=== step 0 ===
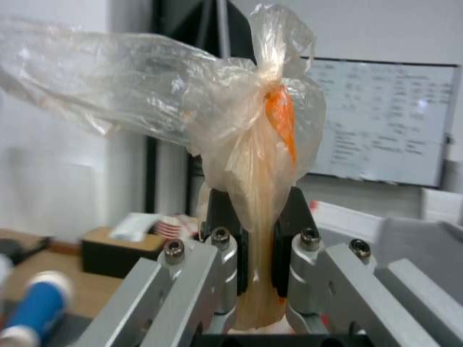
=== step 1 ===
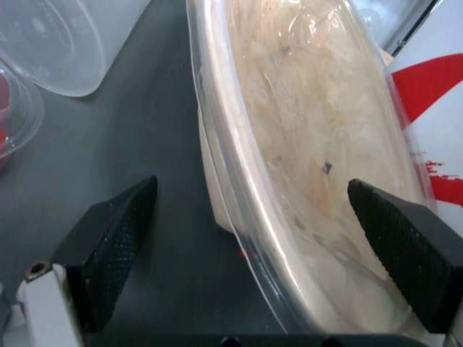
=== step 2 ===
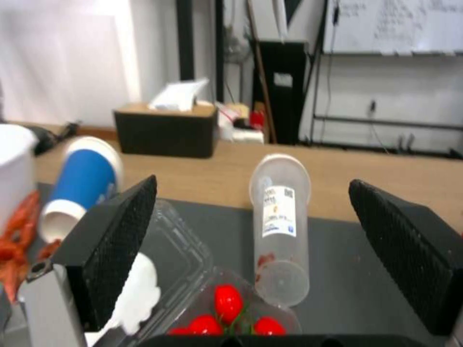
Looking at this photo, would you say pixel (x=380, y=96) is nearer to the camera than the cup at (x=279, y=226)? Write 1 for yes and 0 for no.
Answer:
0
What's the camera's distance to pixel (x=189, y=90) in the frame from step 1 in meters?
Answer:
0.16 metres
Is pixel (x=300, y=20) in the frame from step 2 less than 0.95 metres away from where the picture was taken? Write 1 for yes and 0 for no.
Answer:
0
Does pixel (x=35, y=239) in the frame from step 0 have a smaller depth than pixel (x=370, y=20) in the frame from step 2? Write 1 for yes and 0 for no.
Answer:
1
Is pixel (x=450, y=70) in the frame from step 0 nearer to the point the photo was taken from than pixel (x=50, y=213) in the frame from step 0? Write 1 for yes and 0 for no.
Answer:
0
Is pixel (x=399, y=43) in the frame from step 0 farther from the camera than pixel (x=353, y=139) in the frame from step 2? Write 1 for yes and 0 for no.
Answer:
0
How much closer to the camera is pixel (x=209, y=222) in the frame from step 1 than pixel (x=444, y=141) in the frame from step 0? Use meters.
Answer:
2.09 metres
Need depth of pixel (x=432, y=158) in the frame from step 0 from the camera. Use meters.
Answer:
2.26 metres
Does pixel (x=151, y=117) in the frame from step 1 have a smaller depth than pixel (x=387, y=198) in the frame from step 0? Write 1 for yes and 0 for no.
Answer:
1
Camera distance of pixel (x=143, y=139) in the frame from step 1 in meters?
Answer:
0.13 metres
